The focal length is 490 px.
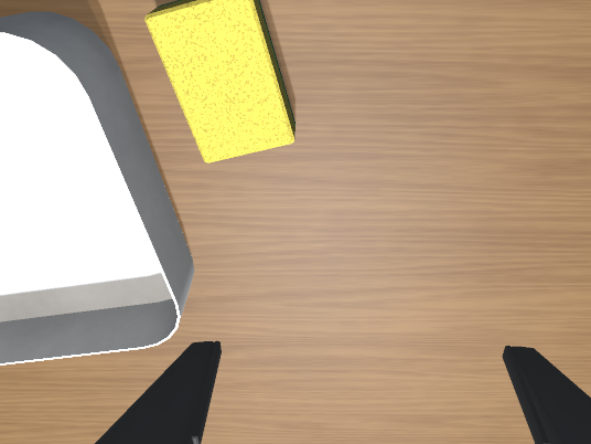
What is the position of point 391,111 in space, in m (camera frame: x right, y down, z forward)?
(0.068, -0.078, 0.344)

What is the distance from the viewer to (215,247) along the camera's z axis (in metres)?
0.417

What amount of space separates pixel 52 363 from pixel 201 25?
1.267 ft

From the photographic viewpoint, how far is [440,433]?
0.558 m

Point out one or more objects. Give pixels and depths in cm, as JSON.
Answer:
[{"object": "bin", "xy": [58, 201], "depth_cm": 39.2}, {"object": "sponge", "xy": [224, 71], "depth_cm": 30.3}]

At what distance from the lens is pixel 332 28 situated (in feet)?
1.031

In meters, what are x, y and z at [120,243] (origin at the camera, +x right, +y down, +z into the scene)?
(-0.145, 0.018, 0.414)

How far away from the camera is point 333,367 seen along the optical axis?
1.636 ft

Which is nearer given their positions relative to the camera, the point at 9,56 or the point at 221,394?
the point at 9,56

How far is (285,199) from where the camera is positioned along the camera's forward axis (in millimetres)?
388

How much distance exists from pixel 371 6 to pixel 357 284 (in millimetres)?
231

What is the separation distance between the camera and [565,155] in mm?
359

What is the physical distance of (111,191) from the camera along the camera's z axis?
386mm

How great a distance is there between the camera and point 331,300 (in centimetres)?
44.8

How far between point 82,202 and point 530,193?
0.352 m

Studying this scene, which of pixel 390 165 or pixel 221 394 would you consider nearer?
pixel 390 165

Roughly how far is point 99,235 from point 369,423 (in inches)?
13.87
